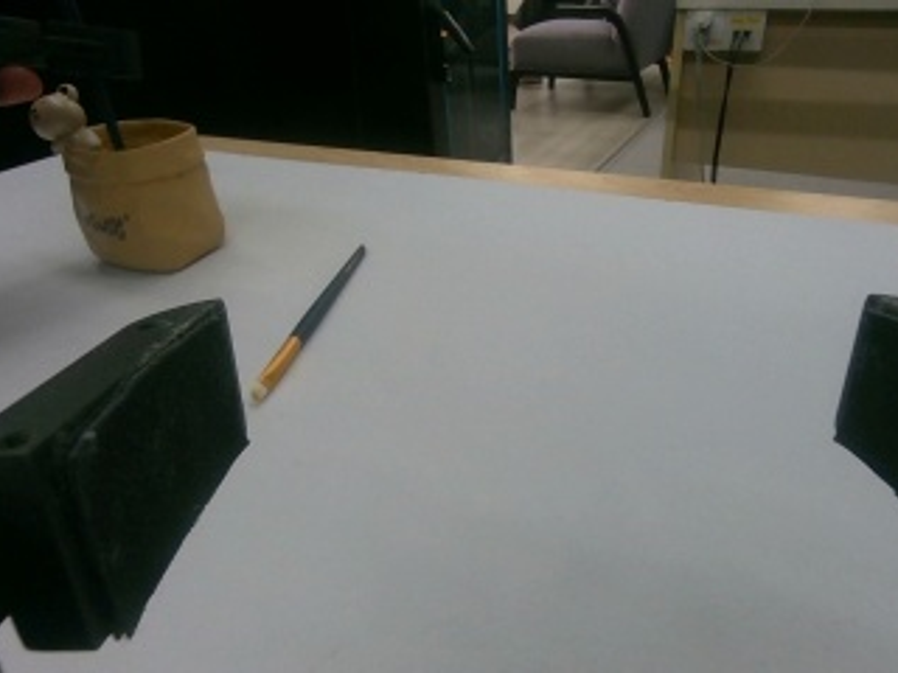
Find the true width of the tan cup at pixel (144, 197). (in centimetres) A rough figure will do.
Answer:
8
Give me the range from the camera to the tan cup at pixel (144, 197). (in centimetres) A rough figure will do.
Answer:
35
